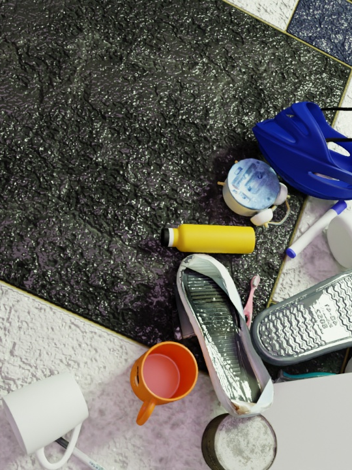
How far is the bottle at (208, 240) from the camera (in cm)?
93.5
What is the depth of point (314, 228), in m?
0.996
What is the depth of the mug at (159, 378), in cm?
81.9
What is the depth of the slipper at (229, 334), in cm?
87.1
